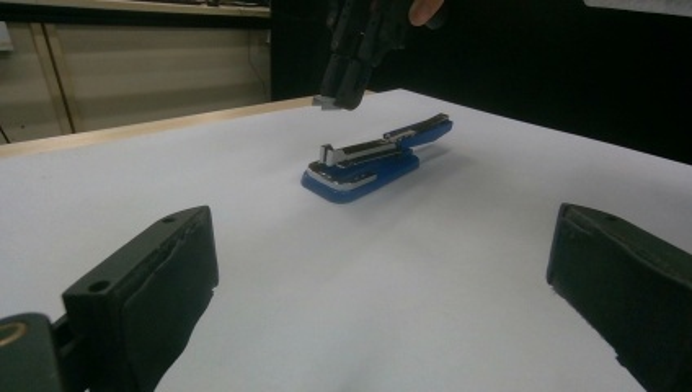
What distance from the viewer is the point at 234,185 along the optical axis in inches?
12.32

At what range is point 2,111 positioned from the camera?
1.220 meters

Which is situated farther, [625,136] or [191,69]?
[191,69]

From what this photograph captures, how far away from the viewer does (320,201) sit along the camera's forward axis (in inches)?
11.99

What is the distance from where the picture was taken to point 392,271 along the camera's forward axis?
236 millimetres

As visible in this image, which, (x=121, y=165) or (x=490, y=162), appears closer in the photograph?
(x=121, y=165)

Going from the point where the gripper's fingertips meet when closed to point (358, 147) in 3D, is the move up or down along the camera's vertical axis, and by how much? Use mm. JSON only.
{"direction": "up", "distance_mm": 53}

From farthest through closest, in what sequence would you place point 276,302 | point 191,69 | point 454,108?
point 191,69
point 454,108
point 276,302

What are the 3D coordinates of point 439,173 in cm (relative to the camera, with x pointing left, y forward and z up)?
(-10.1, 38.4, 2.4)

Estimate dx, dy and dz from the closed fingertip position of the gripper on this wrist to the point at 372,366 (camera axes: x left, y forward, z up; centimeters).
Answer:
(-0.3, 5.9, -7.6)

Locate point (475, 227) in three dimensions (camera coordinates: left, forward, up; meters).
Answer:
(-0.108, 0.295, -0.026)

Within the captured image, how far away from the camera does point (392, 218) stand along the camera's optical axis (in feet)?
0.965

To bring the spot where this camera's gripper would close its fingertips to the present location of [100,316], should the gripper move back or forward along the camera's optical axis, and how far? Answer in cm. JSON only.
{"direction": "back", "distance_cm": 5.6}

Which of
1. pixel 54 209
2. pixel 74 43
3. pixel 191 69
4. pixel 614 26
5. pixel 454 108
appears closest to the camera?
pixel 54 209

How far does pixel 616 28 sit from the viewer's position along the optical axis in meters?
0.737

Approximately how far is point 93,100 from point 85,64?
13.4 cm

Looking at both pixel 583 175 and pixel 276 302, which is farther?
pixel 583 175

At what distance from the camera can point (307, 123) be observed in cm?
48.0

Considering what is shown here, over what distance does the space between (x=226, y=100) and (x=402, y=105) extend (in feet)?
4.493

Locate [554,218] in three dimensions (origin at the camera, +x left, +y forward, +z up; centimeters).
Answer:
(-19.1, 32.4, -2.0)

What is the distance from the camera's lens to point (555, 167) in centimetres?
43.8

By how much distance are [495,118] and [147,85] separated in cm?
144.5

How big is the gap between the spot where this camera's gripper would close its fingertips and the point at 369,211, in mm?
186

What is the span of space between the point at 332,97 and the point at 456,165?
0.593ft

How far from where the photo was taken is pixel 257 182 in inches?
12.73

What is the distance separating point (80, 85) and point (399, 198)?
1520 millimetres

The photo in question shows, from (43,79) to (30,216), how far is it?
4.558 feet
